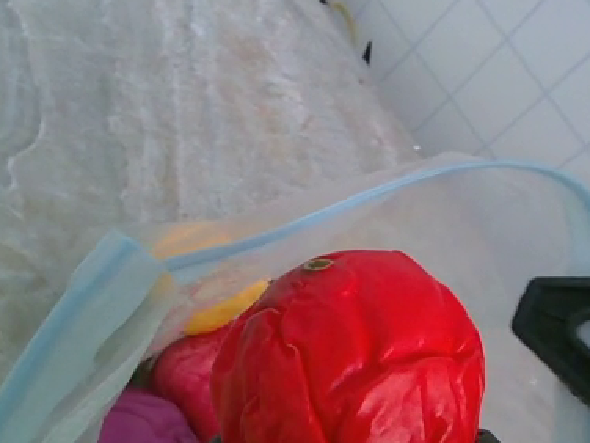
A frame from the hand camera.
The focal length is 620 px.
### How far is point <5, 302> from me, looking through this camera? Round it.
Roughly 34 cm.

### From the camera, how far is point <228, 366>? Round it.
Roughly 8 cm.

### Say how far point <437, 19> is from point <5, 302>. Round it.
Roughly 54 cm.

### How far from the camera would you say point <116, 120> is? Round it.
Roughly 45 cm.

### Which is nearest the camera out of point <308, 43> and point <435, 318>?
Point <435, 318>.

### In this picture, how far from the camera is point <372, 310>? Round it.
Roughly 8 cm.

